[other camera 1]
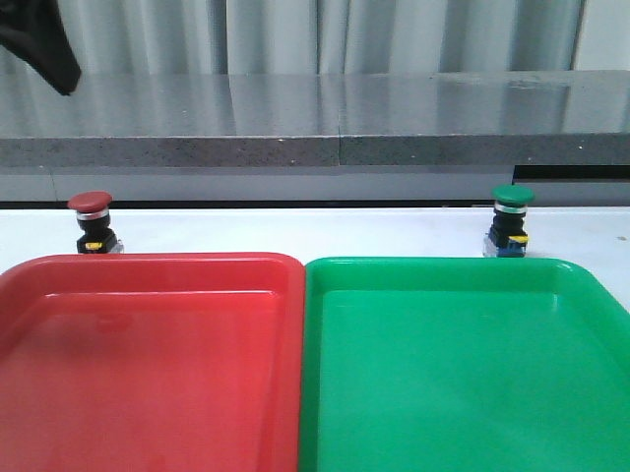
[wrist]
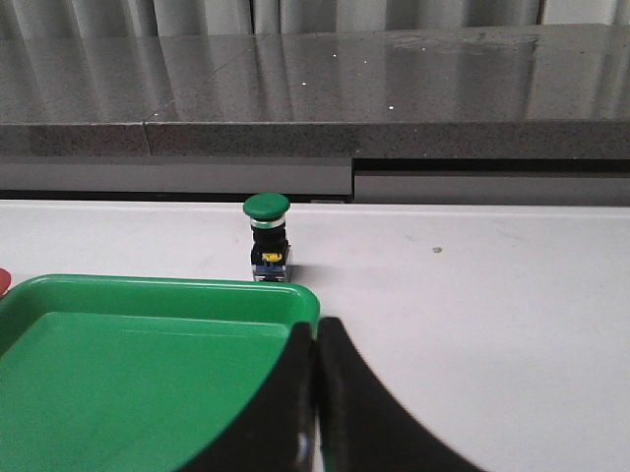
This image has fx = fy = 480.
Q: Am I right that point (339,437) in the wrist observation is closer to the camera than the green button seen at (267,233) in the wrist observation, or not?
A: yes
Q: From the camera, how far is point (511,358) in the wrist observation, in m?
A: 0.341 m or so.
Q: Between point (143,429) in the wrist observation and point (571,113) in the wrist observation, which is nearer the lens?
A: Closer: point (143,429) in the wrist observation
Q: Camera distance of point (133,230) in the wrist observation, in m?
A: I'd estimate 0.524 m.
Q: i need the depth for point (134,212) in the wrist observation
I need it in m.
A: Somewhere near 0.562 m.
